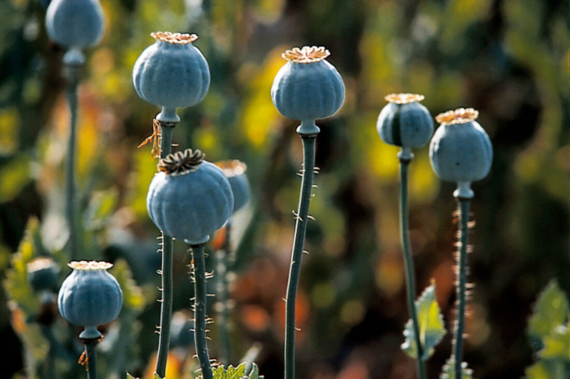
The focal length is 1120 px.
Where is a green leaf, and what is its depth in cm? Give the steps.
Location: (426, 325)
Edges: (416, 358), (434, 282)
Apparent size = sqrt((434 - 416)^2 + (358 - 282)^2) = 78 px
True size ≈ 4.9 cm
Depth = focal length * true size / apparent size = 1120 * 4.9 / 78 = 70.4 cm
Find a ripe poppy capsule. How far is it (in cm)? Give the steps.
Location: (189, 196)
Edges: (178, 152), (200, 243)
Apparent size = sqrt((200 - 178)^2 + (243 - 152)^2) = 94 px
True size ≈ 4.4 cm
Depth = focal length * true size / apparent size = 1120 * 4.4 / 94 = 52.4 cm
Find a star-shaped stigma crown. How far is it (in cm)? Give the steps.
Location: (306, 54)
Edges: (281, 56), (330, 53)
Apparent size = sqrt((330 - 281)^2 + (56 - 53)^2) = 49 px
True size ≈ 2.5 cm
Depth = focal length * true size / apparent size = 1120 * 2.5 / 49 = 57.1 cm
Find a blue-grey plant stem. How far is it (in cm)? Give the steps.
Location: (165, 269)
Edges: (161, 377), (167, 124)
Apparent size = sqrt((167 - 161)^2 + (377 - 124)^2) = 253 px
True size ≈ 13.0 cm
Depth = focal length * true size / apparent size = 1120 * 13.0 / 253 = 57.5 cm
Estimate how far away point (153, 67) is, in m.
0.57
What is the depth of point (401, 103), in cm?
65.3
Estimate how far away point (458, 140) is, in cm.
63.1
